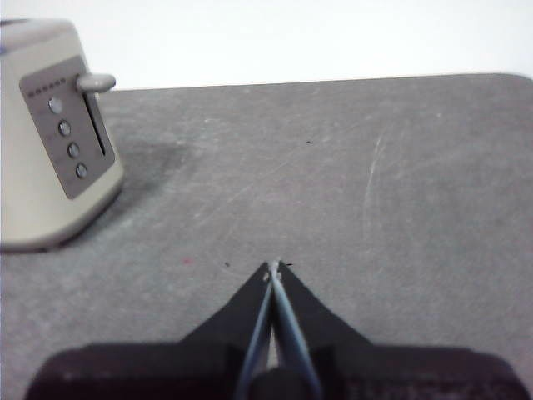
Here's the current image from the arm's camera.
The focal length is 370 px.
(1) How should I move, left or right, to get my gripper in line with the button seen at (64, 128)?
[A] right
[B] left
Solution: B
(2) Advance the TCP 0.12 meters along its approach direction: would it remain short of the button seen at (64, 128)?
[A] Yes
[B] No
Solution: A
